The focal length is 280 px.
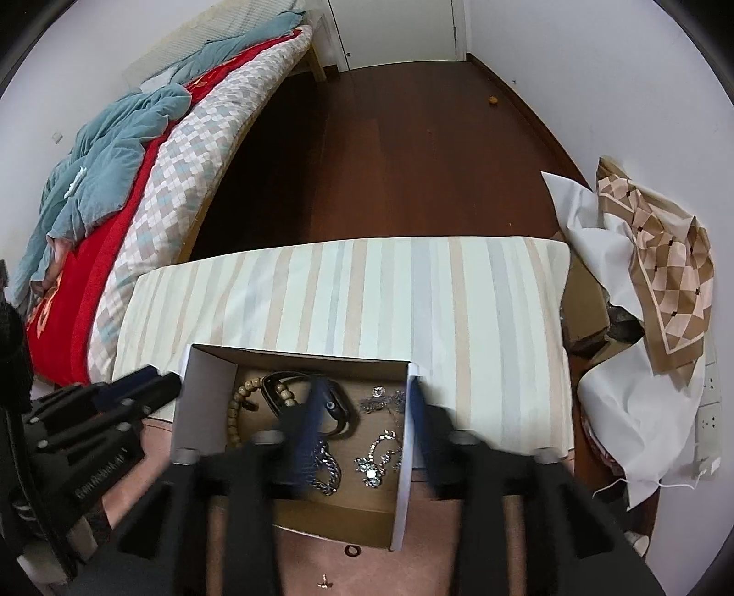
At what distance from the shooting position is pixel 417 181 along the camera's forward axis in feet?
2.94

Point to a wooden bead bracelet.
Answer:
(236, 413)

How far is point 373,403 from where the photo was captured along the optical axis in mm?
223

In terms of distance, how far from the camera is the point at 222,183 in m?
1.13

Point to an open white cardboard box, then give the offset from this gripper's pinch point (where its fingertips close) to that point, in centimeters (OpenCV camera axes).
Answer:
[207,403], offset (-13.9, 4.3, 8.2)

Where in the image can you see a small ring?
(351, 550)

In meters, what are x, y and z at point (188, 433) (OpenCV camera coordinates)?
(-0.146, 0.100, 0.184)

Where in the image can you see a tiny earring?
[324, 582]

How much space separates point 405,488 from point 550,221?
929 millimetres

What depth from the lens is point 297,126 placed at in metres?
1.21

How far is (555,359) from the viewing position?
0.21 meters

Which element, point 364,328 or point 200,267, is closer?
point 364,328

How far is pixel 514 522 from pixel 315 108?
176.5 cm

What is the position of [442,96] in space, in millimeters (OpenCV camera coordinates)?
(401, -1129, 1126)

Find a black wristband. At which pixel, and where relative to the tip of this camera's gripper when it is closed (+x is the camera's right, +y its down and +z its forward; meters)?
(337, 407), offset (-0.021, 0.033, 0.069)

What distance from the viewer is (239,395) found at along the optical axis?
0.24 metres

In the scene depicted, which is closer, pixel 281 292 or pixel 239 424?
pixel 239 424

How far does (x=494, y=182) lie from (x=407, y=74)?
3.842ft

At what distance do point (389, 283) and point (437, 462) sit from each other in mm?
207

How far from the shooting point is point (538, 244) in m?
0.26

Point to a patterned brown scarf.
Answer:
(669, 274)

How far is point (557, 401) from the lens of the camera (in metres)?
0.19

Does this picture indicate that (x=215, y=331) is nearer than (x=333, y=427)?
No
